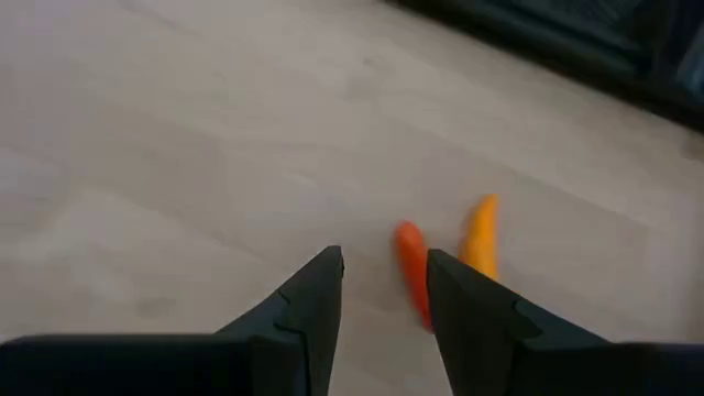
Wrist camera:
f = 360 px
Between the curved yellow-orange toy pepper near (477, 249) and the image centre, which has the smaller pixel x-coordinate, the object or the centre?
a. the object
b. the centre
b. the centre
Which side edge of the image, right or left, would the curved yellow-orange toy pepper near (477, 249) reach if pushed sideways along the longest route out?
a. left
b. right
a. left
